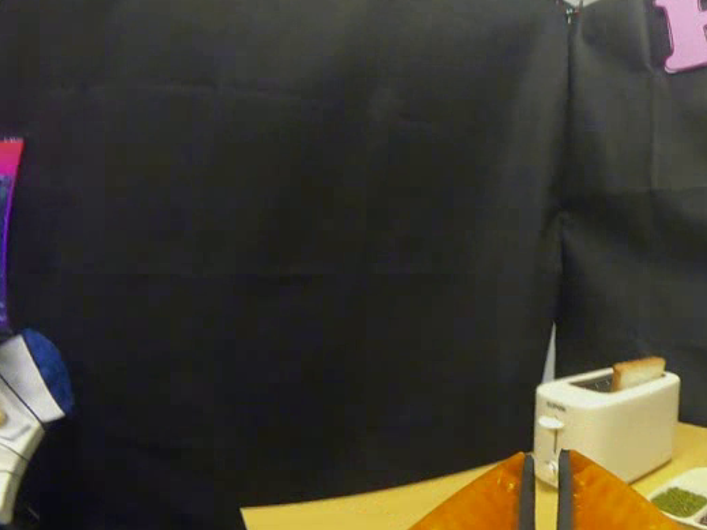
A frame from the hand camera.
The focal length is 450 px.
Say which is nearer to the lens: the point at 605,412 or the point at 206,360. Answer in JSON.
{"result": "point at 605,412"}
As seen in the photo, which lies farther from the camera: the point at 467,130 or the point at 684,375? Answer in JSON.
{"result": "point at 467,130"}
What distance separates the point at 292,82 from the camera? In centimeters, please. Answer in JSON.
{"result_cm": 85.4}
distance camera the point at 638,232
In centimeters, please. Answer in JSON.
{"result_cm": 80.0}
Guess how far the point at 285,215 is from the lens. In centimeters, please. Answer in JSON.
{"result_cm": 85.7}
